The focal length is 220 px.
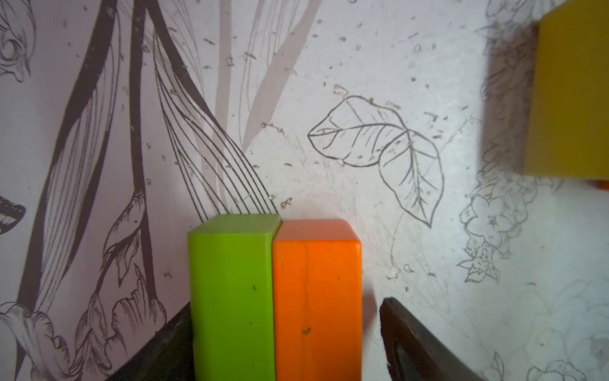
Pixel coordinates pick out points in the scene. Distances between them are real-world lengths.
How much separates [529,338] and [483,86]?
4.19 inches

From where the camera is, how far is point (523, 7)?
92 millimetres

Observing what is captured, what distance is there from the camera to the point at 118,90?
101 mm

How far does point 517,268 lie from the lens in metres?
0.10

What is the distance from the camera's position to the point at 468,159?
98 mm

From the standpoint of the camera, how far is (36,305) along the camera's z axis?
112 millimetres

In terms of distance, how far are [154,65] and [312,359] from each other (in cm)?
13.3

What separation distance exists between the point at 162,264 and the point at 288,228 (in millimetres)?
70

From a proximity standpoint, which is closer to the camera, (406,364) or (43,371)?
(406,364)

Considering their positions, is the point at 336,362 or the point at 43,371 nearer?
the point at 336,362

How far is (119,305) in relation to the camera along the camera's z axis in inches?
4.33

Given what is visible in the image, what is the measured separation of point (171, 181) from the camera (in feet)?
0.34

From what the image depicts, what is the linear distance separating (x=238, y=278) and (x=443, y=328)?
9.6 cm

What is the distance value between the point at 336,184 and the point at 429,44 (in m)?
0.07

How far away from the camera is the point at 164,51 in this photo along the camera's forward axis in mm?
99

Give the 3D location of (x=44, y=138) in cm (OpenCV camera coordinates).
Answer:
(-13.1, -2.4, 10.4)

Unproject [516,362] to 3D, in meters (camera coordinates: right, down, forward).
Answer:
(0.096, 0.073, 0.105)

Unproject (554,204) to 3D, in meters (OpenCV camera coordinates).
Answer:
(0.107, 0.006, 0.098)

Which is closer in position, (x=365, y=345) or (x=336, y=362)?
(x=336, y=362)

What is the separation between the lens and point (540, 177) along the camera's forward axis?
9.8 centimetres

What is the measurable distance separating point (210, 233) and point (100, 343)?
0.339 ft
